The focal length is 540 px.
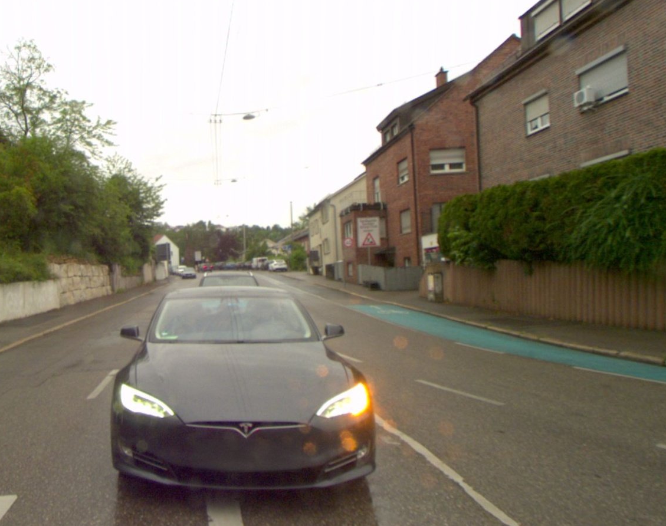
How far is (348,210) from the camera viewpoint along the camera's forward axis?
124 feet

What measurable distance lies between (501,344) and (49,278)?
16.6 metres

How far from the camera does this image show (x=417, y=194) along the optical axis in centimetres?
3125

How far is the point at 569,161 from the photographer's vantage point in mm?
20350

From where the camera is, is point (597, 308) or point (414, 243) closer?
point (597, 308)

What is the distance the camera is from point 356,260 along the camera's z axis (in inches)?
1430

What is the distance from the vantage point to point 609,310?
15355 mm

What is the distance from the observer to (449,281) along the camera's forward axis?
2262 cm

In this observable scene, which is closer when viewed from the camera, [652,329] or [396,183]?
[652,329]

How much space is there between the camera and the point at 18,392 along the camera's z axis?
710 cm

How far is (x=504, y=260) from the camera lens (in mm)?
19099

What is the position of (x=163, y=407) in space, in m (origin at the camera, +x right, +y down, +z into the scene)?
(-1.18, 1.00, 3.53)

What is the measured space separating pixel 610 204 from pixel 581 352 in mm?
3862

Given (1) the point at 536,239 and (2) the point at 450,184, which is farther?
(2) the point at 450,184

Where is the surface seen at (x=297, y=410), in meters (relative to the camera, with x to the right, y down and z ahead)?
(-0.27, 0.99, 3.69)

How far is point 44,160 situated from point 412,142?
1953cm

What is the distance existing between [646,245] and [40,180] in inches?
877

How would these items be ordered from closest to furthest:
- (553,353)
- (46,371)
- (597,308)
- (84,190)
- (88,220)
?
(46,371) < (553,353) < (597,308) < (84,190) < (88,220)

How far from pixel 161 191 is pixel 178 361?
49.2 m

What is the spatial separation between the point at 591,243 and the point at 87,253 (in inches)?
992

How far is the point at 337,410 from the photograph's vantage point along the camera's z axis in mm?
3691

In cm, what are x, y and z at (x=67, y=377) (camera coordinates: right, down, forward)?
(-455, 199, 836)

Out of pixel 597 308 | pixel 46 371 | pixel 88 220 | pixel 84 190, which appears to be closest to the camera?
pixel 46 371
